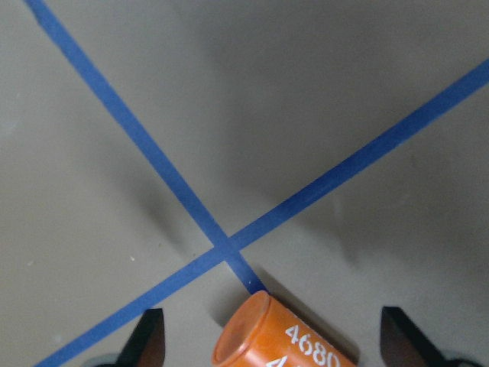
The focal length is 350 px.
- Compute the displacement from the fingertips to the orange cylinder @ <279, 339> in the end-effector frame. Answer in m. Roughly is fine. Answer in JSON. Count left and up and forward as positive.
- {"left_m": 0.00, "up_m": -0.02, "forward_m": 0.01}
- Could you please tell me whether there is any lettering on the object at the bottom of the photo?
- Yes, there is pale lettering.
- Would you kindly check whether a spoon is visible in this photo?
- No, there isn't one.
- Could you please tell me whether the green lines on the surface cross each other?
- They do cross, but they're blue, not green.
